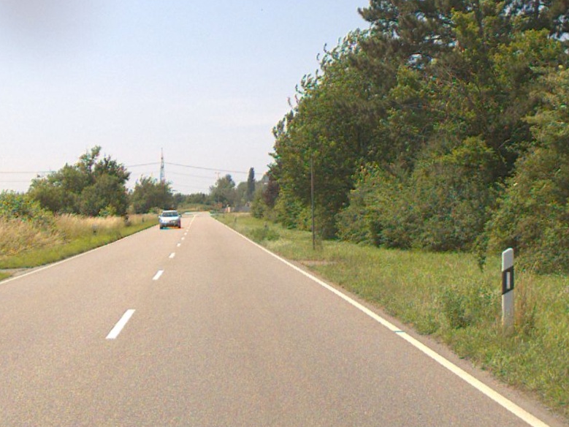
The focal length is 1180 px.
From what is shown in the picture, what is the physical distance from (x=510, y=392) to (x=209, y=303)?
958 cm

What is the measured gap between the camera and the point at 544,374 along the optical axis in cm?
1025

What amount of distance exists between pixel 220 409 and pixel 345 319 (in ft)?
24.6

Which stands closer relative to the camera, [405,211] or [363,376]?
[363,376]

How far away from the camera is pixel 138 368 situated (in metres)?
11.2

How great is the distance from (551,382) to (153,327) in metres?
6.41

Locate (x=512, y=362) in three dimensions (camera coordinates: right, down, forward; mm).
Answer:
(2117, 1315, 11082)

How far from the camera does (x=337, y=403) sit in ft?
30.9

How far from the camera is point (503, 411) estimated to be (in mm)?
9183

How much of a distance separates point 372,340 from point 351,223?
3863 cm

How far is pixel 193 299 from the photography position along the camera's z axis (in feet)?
65.4

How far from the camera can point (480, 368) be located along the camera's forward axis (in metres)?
11.5

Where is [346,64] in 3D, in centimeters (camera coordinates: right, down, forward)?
(331, -761, 6329)

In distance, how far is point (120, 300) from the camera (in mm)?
19727

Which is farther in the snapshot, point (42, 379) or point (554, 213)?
point (554, 213)

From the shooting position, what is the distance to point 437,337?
46.5 ft

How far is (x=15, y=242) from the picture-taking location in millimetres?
41669

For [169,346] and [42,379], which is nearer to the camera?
[42,379]

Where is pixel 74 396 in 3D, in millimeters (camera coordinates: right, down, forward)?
(-1704, 1413, 9500)

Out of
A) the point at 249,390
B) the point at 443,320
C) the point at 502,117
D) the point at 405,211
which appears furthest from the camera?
the point at 405,211

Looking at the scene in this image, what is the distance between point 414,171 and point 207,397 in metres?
35.9

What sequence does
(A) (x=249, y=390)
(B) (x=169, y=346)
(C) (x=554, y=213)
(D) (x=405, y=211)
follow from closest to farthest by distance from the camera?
(A) (x=249, y=390), (B) (x=169, y=346), (C) (x=554, y=213), (D) (x=405, y=211)

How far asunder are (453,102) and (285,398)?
30465 millimetres
